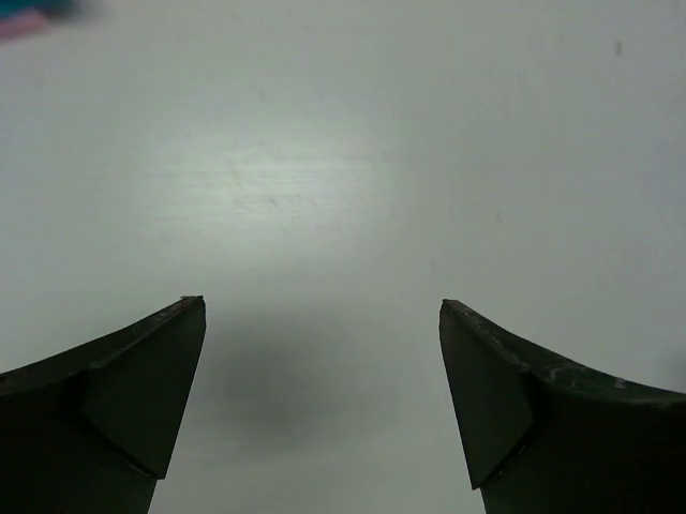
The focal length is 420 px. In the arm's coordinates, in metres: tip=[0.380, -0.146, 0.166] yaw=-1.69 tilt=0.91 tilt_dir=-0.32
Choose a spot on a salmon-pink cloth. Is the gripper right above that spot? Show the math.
Salmon-pink cloth: at (27, 21)
Going straight down, the gripper lands at: (276, 284)
Gap right in the picture ≈ -0.157 m
Gap up in the picture ≈ 0.169 m
Picture right, in the arm's axes = (cos(yaw), sin(yaw)) = (cos(-1.69), sin(-1.69)) = (-0.119, -0.993)
Picture up, in the arm's axes = (-sin(yaw), cos(yaw)) = (0.993, -0.119)
Move = gap right · picture right + gap up · picture up = -0.157 · (-0.119, -0.993) + 0.169 · (0.993, -0.119) = (0.187, 0.136) m
Target = tip + move = (0.380, -0.146) + (0.187, 0.136) = (0.567, -0.010) m
Length of the move = √(0.187² + 0.136²) = 0.231 m
Lined up (within 0.02 m)? 0.231 ≥ 0.02, so no
